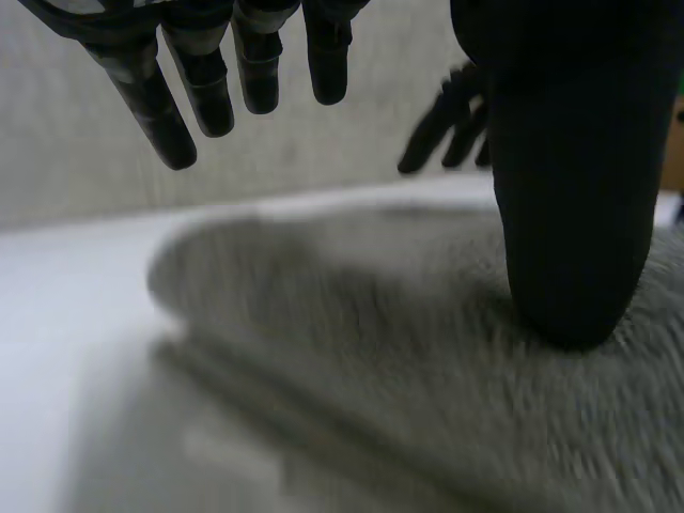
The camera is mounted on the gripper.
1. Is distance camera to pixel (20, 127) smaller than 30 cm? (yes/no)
no
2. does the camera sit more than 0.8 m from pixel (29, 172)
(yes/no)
no
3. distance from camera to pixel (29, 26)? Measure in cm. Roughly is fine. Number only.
49
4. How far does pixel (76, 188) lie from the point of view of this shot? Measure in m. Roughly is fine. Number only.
0.55
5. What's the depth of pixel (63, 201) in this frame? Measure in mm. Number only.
550
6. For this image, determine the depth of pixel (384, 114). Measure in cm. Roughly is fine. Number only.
76
